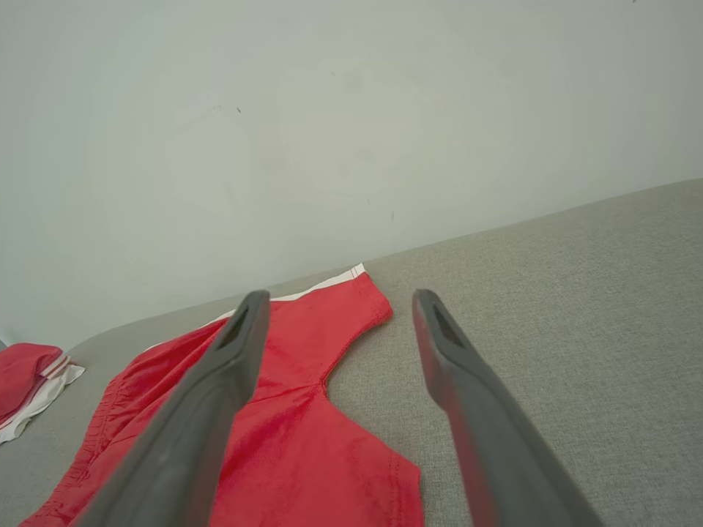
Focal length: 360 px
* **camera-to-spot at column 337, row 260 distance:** 67.6 cm
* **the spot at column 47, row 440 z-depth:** 37.5 cm
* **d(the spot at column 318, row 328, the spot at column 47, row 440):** 32.4 cm
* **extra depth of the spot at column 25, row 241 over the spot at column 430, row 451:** 52.8 cm
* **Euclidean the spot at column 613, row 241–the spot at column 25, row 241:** 104.4 cm
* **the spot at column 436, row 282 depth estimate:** 37.4 cm
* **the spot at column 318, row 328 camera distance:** 35.8 cm
